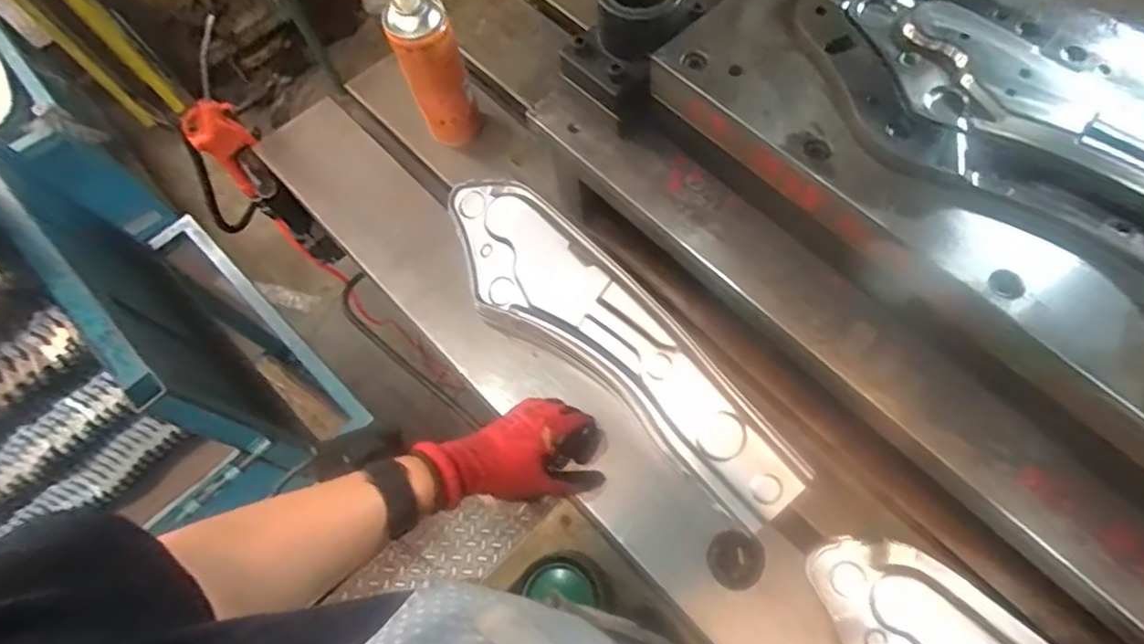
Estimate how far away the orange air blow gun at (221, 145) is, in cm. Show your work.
Edges: (180, 116), (259, 195)
Actual span ≈ 14.4 cm
Span in pixels = √((259 − 180)² + (195 − 116)²) = 112 px
Focal length ≈ 600 px
Depth = focal length × actual span / span in pixels = 600 × 14.4 / 112 = 77.1 cm
